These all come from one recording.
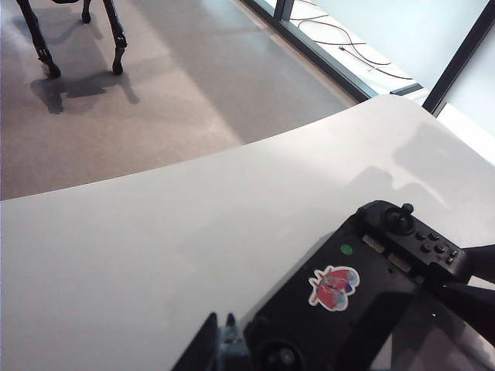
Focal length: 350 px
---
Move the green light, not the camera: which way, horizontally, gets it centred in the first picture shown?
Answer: Left
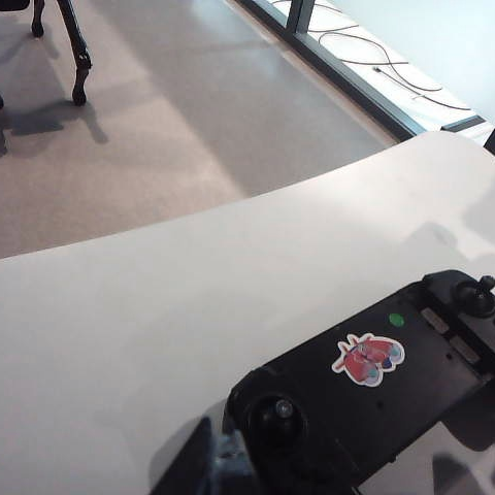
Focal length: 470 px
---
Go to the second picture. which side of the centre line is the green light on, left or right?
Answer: Right
